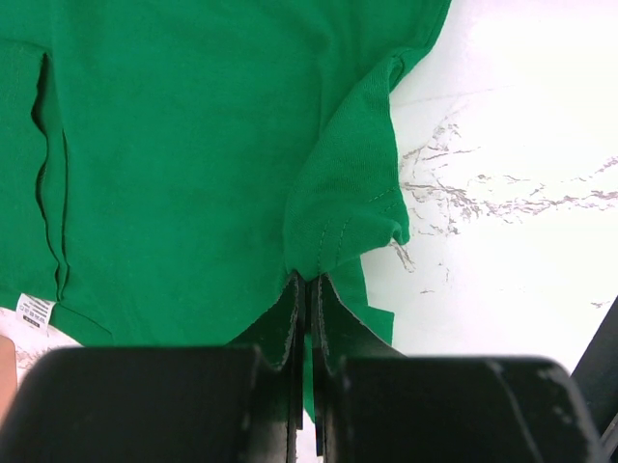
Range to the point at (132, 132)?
8.5 inches

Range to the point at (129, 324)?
10.0 inches

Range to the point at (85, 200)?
9.3 inches

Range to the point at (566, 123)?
6.3 inches

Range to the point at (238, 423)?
1.2 inches

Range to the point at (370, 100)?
6.4 inches

